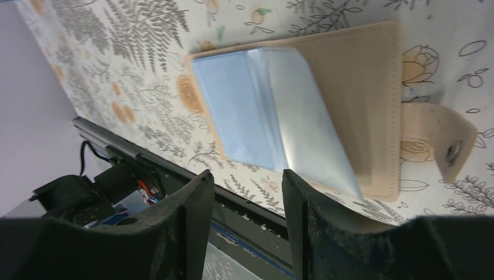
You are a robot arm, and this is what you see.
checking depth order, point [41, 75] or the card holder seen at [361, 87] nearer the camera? The card holder seen at [361, 87].
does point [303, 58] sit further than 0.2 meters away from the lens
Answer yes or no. No.
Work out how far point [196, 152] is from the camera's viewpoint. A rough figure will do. 0.29 meters.
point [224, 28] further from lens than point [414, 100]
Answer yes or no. Yes.
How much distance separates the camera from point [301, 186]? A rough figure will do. 0.11 meters.
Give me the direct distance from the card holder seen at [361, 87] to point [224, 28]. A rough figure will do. 0.10 meters.
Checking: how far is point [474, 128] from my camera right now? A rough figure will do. 0.11 meters.
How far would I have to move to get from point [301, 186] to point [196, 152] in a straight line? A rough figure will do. 0.20 meters.
